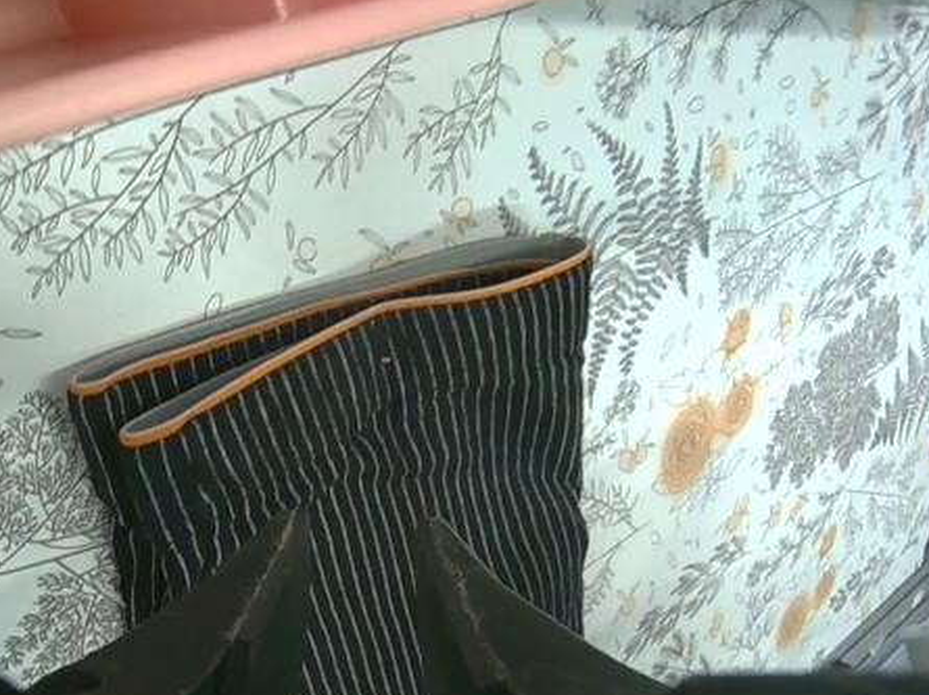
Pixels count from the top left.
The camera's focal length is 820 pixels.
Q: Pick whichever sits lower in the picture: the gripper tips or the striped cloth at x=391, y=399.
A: the gripper tips
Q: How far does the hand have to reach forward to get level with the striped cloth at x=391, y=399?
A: 7.2cm
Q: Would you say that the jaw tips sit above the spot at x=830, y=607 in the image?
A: yes
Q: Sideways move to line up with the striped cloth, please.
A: 0.7cm to the right
